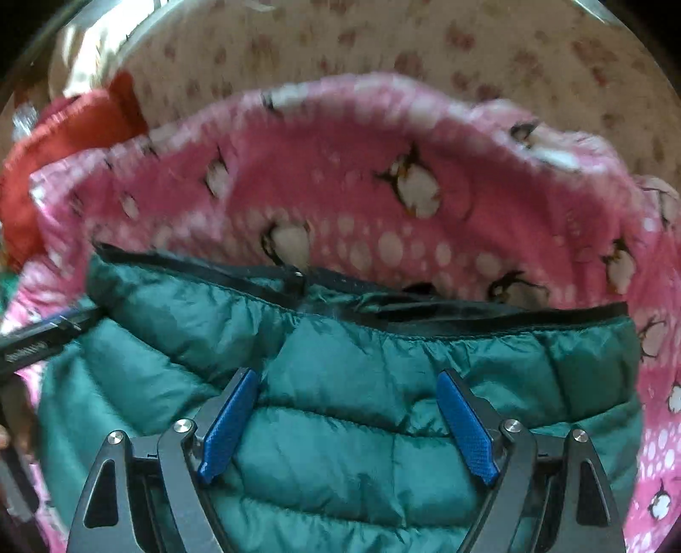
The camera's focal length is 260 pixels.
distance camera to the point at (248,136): 182 mm
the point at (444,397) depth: 102 mm
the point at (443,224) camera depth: 168 mm
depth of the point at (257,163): 191 mm
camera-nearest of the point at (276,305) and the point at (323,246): The point at (276,305)
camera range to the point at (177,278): 144 mm
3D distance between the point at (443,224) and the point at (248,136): 175 mm
